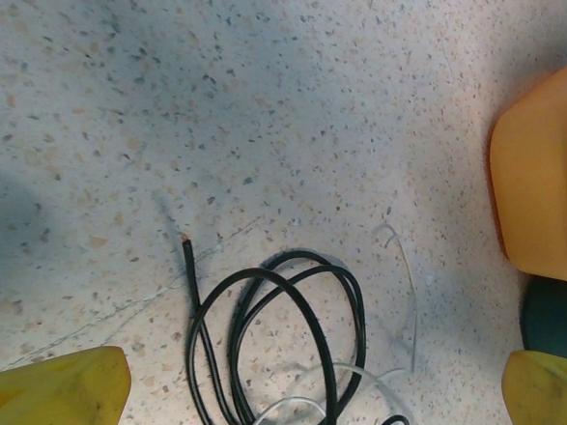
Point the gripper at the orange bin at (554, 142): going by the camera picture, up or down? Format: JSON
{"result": "up"}
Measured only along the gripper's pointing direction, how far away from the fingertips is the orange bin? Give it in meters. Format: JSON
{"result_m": 0.181}
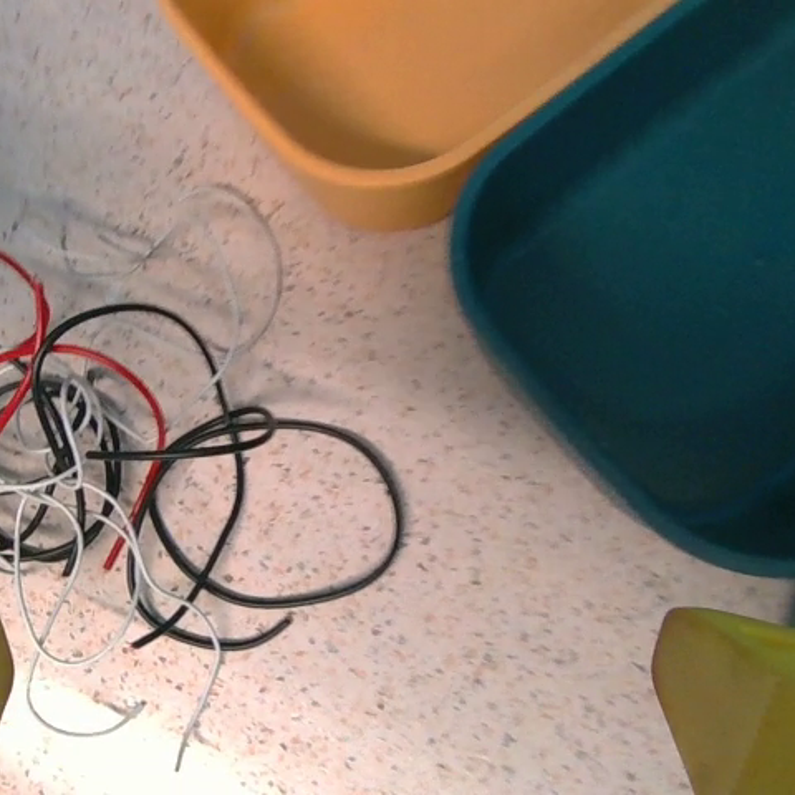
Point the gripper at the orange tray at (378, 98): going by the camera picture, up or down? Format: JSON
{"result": "up"}
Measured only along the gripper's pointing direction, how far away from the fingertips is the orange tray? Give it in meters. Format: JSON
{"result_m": 0.255}
